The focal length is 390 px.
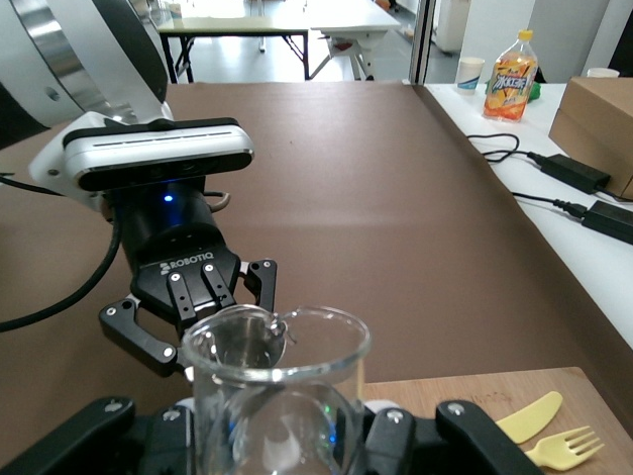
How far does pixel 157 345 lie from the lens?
0.232 metres

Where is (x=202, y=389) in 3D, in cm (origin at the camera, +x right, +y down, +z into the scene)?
(-3.2, 4.3, 10.9)

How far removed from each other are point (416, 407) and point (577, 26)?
105.31 inches

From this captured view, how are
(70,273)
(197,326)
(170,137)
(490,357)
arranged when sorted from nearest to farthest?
(197,326), (170,137), (490,357), (70,273)

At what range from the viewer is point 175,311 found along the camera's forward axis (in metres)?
0.242

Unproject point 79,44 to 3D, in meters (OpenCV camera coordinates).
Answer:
(-0.151, -0.122, 0.248)

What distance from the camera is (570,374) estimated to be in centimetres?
38.0

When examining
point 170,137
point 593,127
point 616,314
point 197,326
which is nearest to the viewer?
point 197,326

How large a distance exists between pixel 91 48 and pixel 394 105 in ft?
2.959

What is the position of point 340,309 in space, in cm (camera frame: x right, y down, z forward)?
(2.9, 8.7, 47.3)

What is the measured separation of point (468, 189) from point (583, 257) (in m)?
0.214

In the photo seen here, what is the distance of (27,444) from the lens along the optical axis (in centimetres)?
34.8

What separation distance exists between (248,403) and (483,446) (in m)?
0.061

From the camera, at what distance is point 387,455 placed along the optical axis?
9.4cm

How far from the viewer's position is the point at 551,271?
0.525 meters

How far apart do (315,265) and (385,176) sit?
28.3 centimetres

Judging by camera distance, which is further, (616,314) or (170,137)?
(616,314)

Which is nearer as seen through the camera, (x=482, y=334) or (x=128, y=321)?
(x=128, y=321)

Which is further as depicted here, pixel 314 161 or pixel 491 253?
pixel 314 161

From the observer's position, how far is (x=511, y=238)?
1.920 feet

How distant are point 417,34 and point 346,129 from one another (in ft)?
1.488

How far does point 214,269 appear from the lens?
0.862 ft

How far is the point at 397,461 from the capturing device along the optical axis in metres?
0.092
